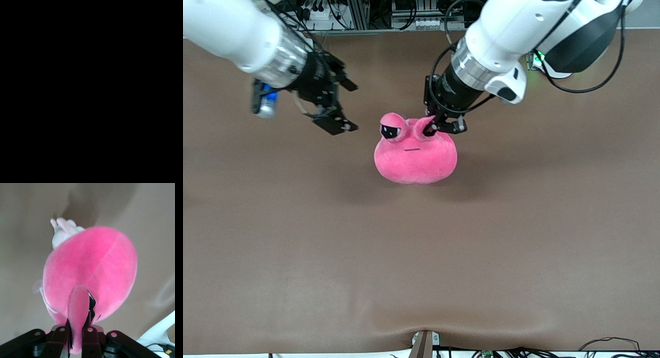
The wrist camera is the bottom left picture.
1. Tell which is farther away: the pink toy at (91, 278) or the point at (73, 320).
The pink toy at (91, 278)
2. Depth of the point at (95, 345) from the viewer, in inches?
3.6 in
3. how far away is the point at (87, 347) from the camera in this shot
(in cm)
8.9 cm
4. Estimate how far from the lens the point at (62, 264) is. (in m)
0.209 m
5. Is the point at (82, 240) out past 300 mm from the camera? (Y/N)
N
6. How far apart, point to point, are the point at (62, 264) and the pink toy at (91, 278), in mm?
49 mm
